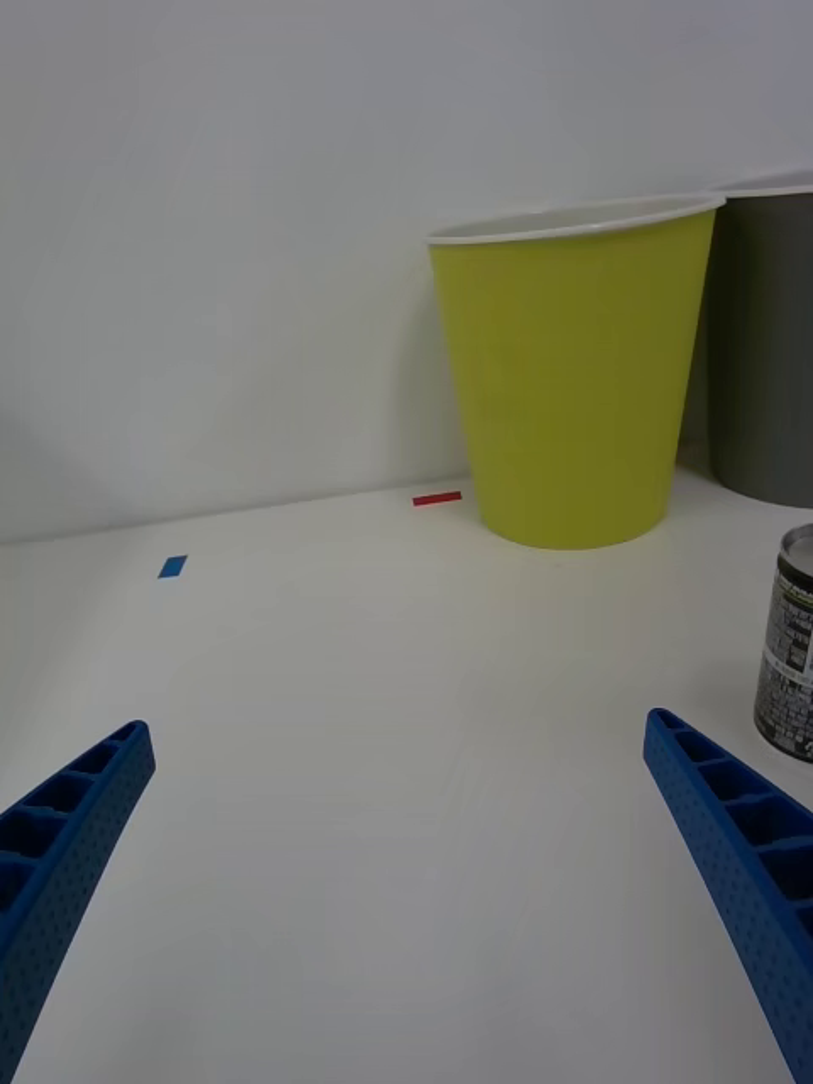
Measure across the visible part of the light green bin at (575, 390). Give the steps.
Actual span: about 28.2 cm
Edge pixels: (575, 206), (610, 543)
Span in the image = sqrt((610 - 575)^2 + (543 - 206)^2) = 339 px
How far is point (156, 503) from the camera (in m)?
0.672
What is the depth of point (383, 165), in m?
0.535
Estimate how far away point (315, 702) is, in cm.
40.1
